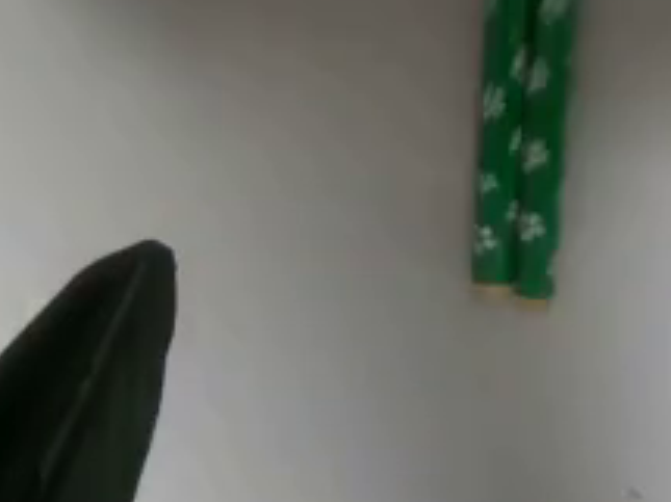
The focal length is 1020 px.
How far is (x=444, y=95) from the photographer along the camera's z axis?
0.548 ft

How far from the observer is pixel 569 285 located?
17.4cm

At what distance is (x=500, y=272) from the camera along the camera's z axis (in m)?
0.171

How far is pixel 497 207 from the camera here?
16.6 centimetres
